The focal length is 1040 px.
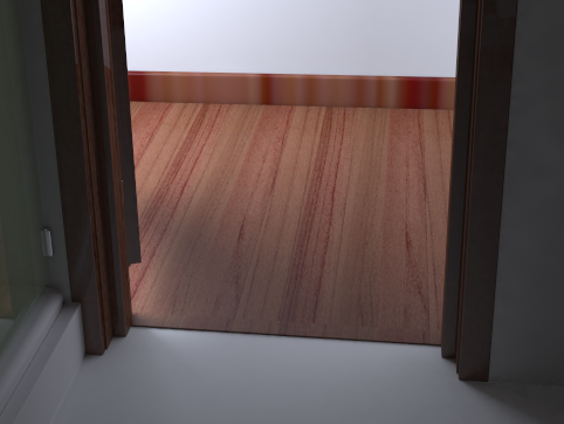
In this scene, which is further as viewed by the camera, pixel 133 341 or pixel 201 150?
pixel 201 150

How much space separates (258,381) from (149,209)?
2.84 feet

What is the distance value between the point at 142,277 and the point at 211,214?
1.22ft

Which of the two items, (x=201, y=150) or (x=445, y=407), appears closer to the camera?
(x=445, y=407)

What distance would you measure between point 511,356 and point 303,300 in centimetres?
52

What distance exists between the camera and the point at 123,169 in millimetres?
2226

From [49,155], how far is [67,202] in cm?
11

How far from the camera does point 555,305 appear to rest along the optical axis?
206 cm

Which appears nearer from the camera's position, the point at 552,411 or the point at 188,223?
the point at 552,411

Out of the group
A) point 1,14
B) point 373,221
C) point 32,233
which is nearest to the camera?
point 1,14

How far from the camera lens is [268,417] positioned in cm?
205

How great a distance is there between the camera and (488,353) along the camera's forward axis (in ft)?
6.98

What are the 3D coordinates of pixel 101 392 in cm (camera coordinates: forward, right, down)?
(212, -37, 37)

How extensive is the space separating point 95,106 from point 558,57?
2.93 ft

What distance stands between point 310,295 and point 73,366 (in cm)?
60

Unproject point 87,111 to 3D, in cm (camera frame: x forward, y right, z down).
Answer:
(203, -39, -20)

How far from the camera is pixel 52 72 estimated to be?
77.3 inches

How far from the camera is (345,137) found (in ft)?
10.9

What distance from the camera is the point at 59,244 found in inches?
84.0

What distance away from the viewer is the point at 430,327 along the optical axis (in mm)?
2331

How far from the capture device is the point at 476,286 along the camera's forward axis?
6.77 feet

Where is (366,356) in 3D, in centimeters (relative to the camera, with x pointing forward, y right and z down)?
(224, 18, 31)

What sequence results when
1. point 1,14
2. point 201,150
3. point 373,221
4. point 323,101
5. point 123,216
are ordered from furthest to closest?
1. point 323,101
2. point 201,150
3. point 373,221
4. point 123,216
5. point 1,14
